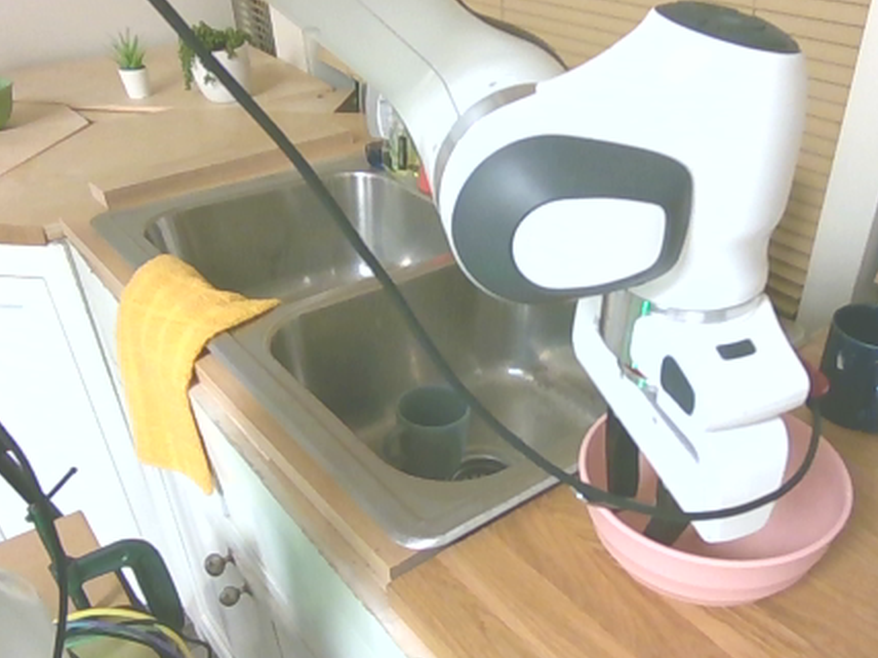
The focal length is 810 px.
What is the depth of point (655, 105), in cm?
34.8
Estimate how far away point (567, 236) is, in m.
0.354
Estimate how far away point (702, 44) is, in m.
0.340
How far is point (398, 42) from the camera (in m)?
0.407
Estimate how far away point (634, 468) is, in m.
0.580
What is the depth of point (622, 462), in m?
0.571
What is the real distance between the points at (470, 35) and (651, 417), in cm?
23.4
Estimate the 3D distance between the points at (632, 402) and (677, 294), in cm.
10.9
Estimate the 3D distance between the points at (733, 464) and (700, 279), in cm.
9.5
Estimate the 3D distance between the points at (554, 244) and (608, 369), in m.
0.186
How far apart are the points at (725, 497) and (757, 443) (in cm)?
3.2
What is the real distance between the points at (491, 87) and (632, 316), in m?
0.136
